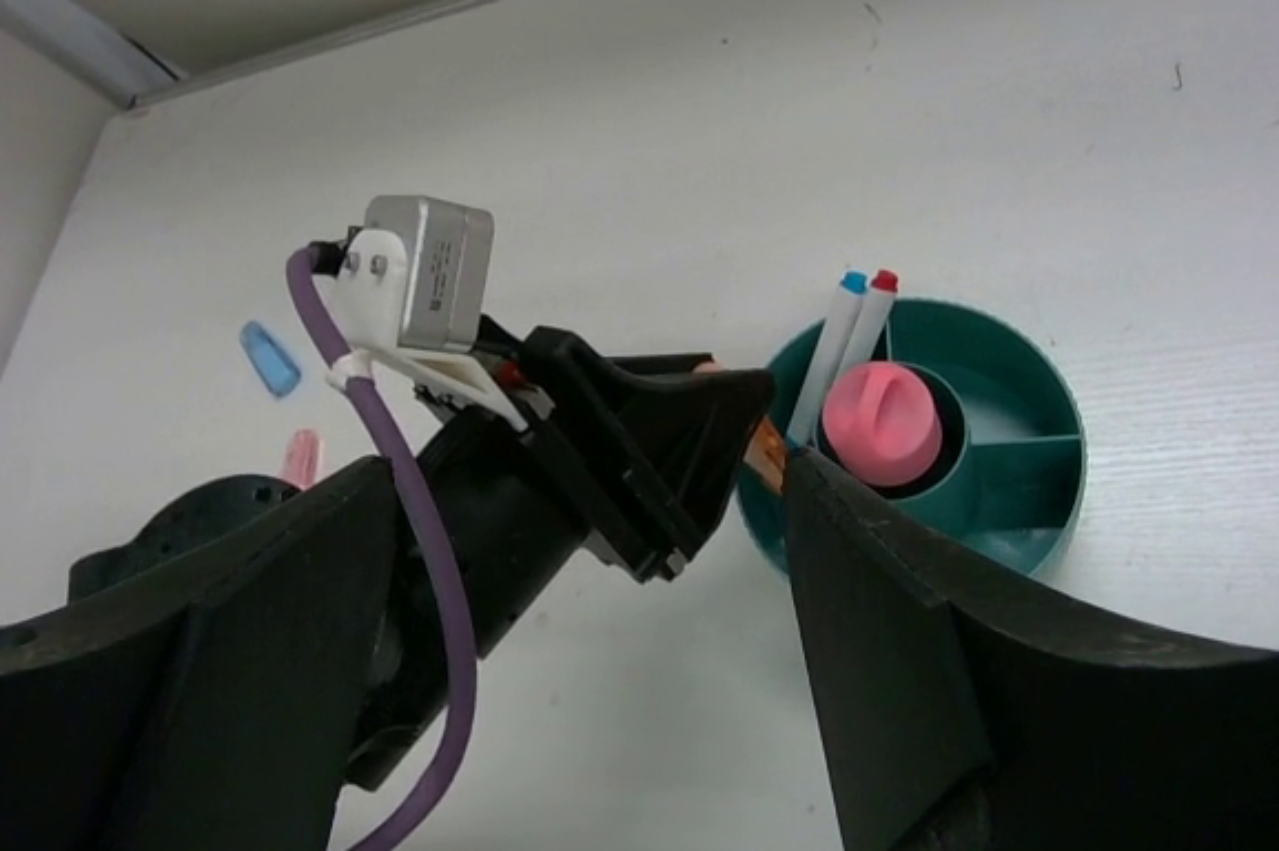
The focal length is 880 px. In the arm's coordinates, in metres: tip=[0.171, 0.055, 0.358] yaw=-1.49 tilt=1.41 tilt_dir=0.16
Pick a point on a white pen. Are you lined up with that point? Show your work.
White pen: pixel (847, 295)
Where the gripper would land if lowered straight down: (891, 715)
Gap right in the image ≈ 0.022 m (measured in the arm's xy plane; from this camera angle, the point appears left of the landing spot)
Gap up in the image ≈ 0.166 m
Image right, in the arm's axes = (cos(yaw), sin(yaw)) = (cos(-1.49), sin(-1.49)) = (0.081, -0.997)
Image up, in the arm's axes = (-sin(yaw), cos(yaw)) = (0.997, 0.081)
Move = gap right × image right + gap up × image up = 0.022 × (0.081, -0.997) + 0.166 × (0.997, 0.081) = (0.167, -0.008) m
Target = tip + move = (0.171, 0.055) + (0.167, -0.008) = (0.338, 0.047) m
Length of the move = √(0.167² + (-0.008)²) = 0.167 m
Lined up (within 0.02 m)? 0.167 ≥ 0.02, so no
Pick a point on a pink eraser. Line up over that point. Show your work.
Pink eraser: pixel (876, 415)
Where the gripper would land if lowered straight down: (891, 715)
Gap right in the image ≈ 0.031 m
Gap up in the image ≈ 0.084 m
Image right, in the arm's axes = (cos(yaw), sin(yaw)) = (cos(-1.49), sin(-1.49)) = (0.081, -0.997)
Image up, in the arm's axes = (-sin(yaw), cos(yaw)) = (0.997, 0.081)
Move = gap right × image right + gap up × image up = 0.031 × (0.081, -0.997) + 0.084 × (0.997, 0.081) = (0.086, -0.024) m
Target = tip + move = (0.171, 0.055) + (0.086, -0.024) = (0.257, 0.031) m
Length of the move = √(0.086² + (-0.024)²) = 0.089 m
Lined up before moving (within 0.02 m)? 0.089 ≥ 0.02, so no
